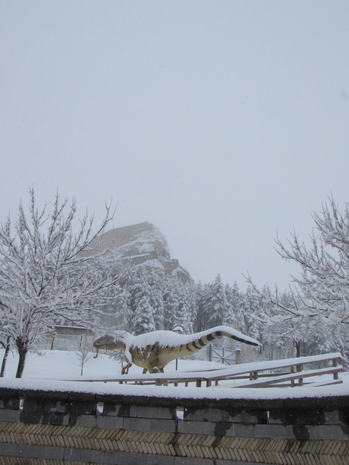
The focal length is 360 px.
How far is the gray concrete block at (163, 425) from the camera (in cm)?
440.6
